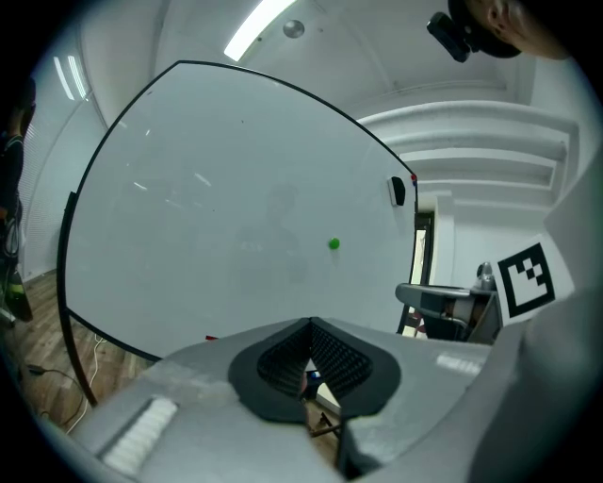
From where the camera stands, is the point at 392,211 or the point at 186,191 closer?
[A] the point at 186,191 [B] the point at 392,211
[A] the point at 186,191
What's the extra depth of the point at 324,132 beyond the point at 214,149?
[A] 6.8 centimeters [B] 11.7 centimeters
[B] 11.7 centimeters
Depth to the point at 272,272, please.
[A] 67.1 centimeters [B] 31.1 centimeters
[B] 31.1 centimeters
